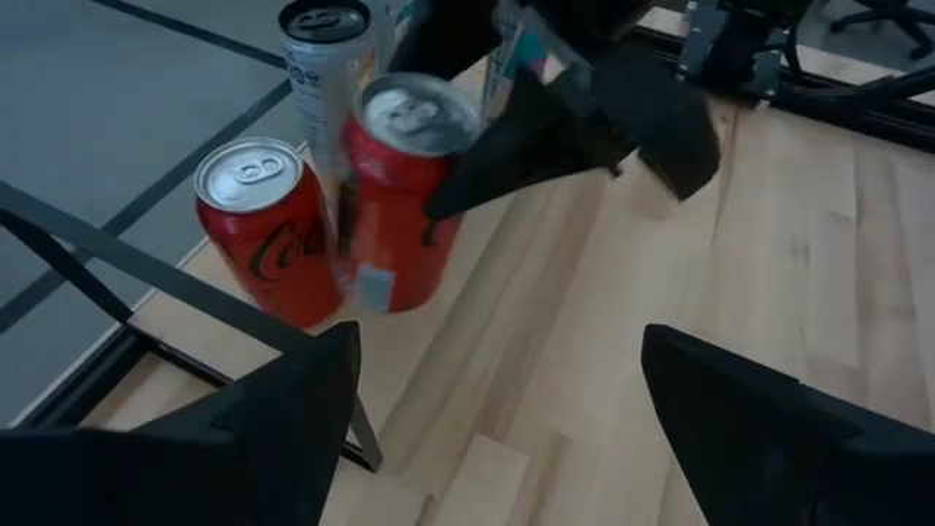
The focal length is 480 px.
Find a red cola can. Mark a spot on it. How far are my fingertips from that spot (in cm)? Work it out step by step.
Where the fingertips would meet: pixel (514, 350), depth ≈ 11.0 cm
Red cola can: pixel (414, 124), depth ≈ 19.4 cm
Ahead = object depth - fingertip depth = 19.4 - 11.0 = 8.4 cm
Right of the fingertips ≈ -3.3 cm
Down from the fingertips ≈ -7.8 cm
Total distance = √(ahead² + right² + down²) = √(8.4² + (-3.3)² + (-7.8)²) = 11.9 cm
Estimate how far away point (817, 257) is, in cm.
46.0
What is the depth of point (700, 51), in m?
0.612
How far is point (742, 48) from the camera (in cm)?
57.5
